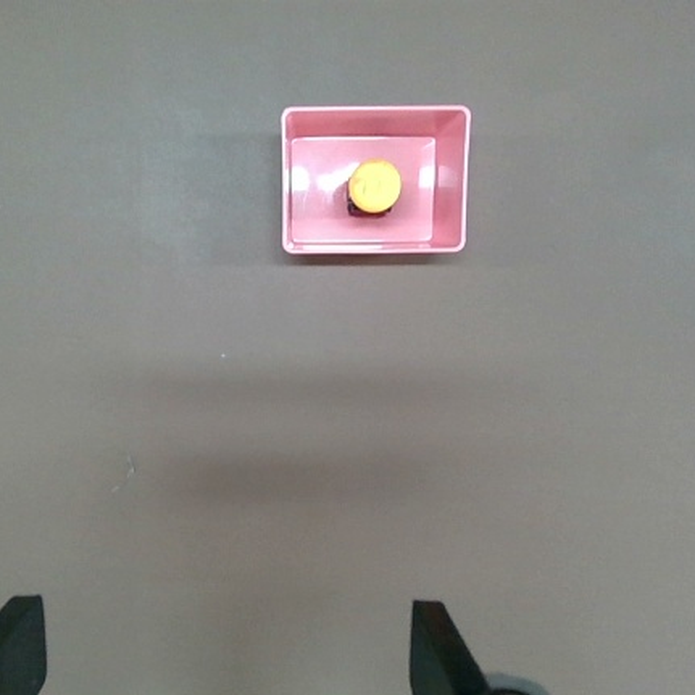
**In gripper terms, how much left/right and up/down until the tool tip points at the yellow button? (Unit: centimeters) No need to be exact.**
Right by 9 cm / up by 18 cm.

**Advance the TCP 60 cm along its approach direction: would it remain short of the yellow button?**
Nope.

